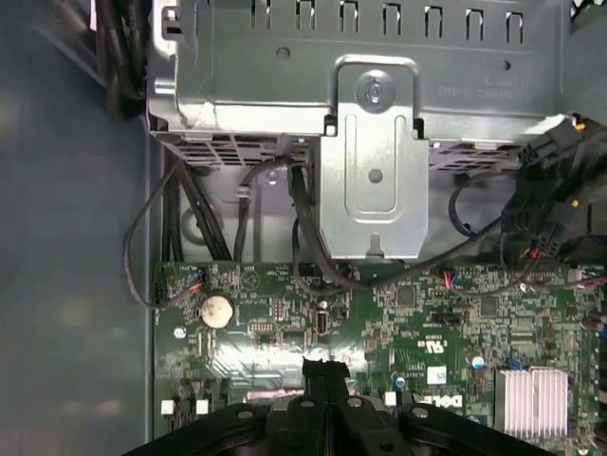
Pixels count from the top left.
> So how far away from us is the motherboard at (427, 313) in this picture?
25.3 cm
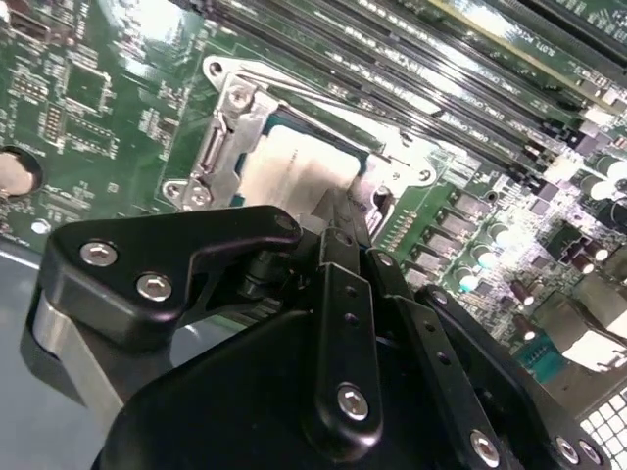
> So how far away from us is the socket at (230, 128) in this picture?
15.7 cm
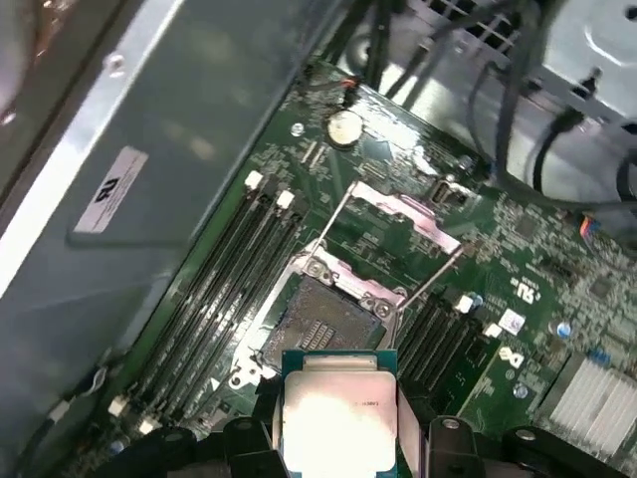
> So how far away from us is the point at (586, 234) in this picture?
23.4 cm
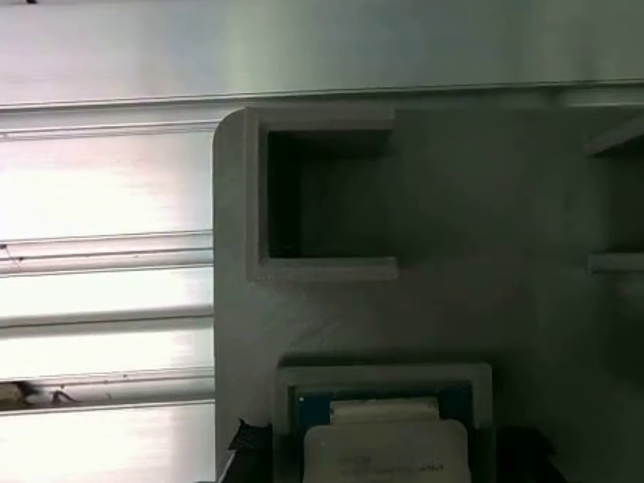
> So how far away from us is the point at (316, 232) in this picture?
16.2 cm
